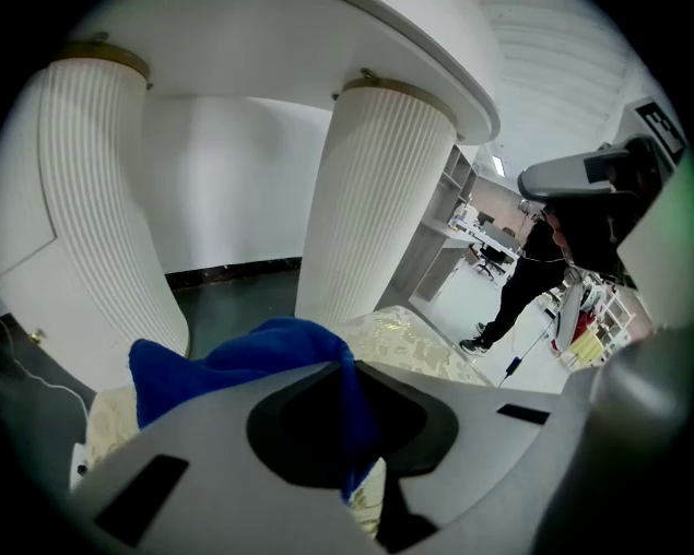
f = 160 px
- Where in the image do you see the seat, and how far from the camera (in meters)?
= (418,335), 0.157 meters
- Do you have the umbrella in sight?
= no
